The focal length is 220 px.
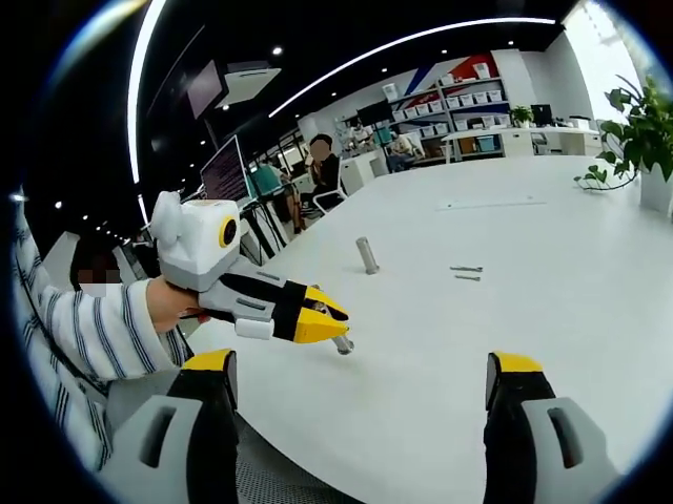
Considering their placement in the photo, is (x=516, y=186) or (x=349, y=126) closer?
(x=516, y=186)

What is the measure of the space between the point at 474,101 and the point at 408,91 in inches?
67.29

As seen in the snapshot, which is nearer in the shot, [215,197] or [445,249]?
[445,249]

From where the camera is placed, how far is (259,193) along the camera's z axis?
182.1 cm

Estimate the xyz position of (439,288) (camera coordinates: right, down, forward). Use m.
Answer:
(0.123, 0.044, 0.291)

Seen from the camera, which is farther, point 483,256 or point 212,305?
point 483,256

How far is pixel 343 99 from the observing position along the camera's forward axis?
5031mm

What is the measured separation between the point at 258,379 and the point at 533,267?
0.416 m

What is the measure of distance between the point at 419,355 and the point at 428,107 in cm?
560.0

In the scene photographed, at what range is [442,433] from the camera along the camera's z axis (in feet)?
0.428

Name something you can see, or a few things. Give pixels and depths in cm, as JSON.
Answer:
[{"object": "loose cotter pins", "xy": [467, 269], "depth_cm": 29.8}, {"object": "metal pin", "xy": [343, 343], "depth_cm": 20.9}]

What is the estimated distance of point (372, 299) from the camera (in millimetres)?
325

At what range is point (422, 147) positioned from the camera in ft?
14.325

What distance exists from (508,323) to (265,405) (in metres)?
0.298

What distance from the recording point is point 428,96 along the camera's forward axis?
157.45 inches

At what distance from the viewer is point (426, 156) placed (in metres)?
4.613

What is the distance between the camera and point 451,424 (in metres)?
0.134

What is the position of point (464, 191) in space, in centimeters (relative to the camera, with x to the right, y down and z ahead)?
(32.7, -18.7, 56.4)
